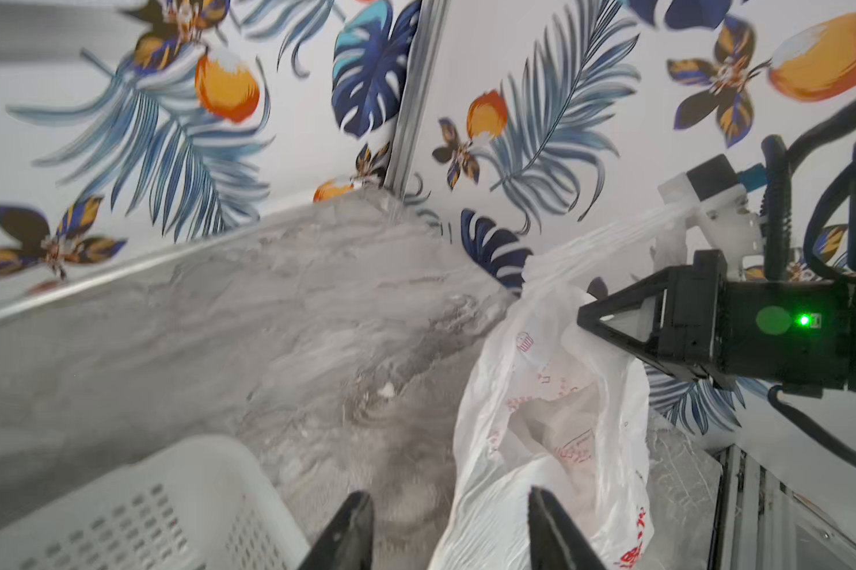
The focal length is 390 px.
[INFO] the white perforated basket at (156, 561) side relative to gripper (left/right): Left
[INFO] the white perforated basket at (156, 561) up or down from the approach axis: Down
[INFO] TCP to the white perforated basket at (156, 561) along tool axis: 11.7cm
